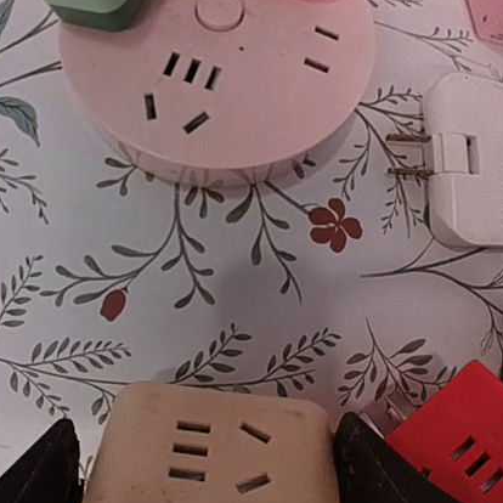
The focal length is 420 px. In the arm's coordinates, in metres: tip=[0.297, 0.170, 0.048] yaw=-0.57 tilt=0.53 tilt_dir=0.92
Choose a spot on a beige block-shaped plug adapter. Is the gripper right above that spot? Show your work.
Beige block-shaped plug adapter: at (187, 453)
Spot straight below the gripper: (205, 440)
Offset right in the image: about -0.004 m
Offset up in the image: about 0.003 m
Image right, in the arm's axes = (cos(yaw), sin(yaw)) = (cos(-0.57), sin(-0.57)) = (0.842, -0.540)
Image up, in the arm's axes = (-sin(yaw), cos(yaw)) = (0.540, 0.842)
Move = offset right * image right + offset up * image up = -0.004 * (0.842, -0.540) + 0.003 * (0.540, 0.842) = (-0.002, 0.005) m
Goal = tip + move = (0.297, 0.170) + (-0.002, 0.005) = (0.295, 0.175) m
Distance to move = sqrt((-0.002)^2 + 0.005^2) = 0.005 m
Lined up (within 0.02 m)? 0.005 < 0.02, so yes
